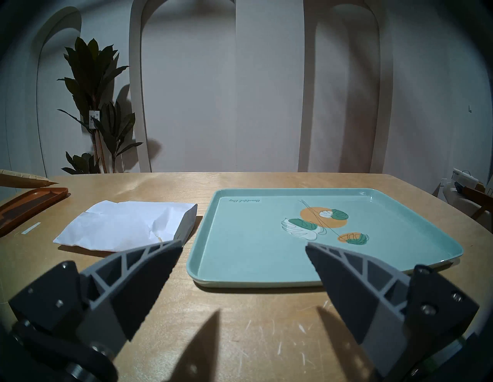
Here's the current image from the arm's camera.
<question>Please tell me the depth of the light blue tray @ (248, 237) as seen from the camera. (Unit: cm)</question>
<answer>approximately 24.1 centimeters</answer>
